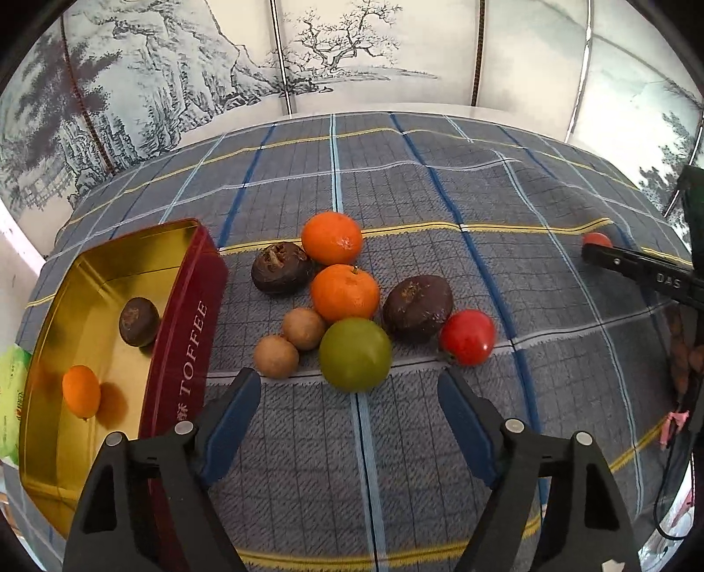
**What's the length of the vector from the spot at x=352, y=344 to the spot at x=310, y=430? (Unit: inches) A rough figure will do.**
Best guess: 2 inches.

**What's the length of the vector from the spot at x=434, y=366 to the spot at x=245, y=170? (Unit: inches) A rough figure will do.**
Best guess: 12 inches.

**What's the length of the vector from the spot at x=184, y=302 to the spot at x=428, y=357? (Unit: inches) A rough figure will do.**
Best guess: 6 inches.

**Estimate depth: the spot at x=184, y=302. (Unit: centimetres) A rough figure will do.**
13 centimetres.

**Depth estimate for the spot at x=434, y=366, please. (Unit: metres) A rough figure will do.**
Close to 0.15 metres.

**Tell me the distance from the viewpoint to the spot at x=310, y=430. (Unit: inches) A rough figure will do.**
About 5 inches from the camera.

